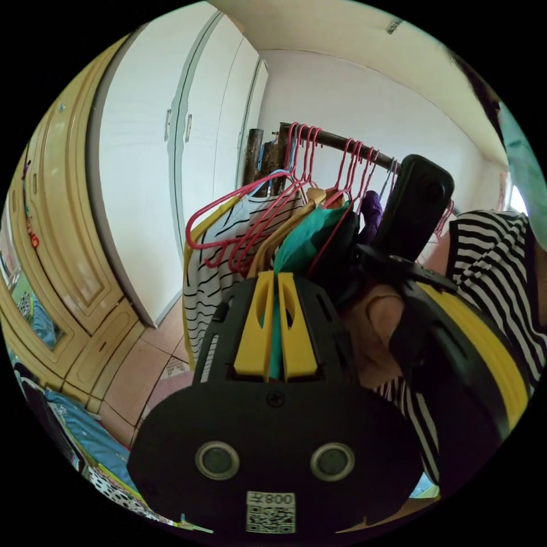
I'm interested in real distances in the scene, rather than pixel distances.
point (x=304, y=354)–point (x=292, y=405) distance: 0.026 m
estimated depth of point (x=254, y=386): 0.050 m
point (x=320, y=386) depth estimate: 0.050 m
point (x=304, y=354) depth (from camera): 0.068 m
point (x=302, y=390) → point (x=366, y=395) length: 0.025 m
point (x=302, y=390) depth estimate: 0.049 m
